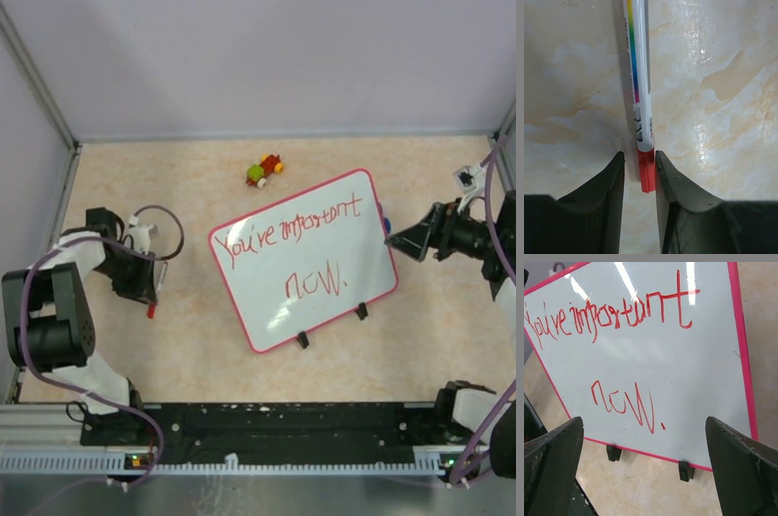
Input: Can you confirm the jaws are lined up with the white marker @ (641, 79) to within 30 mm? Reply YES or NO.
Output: NO
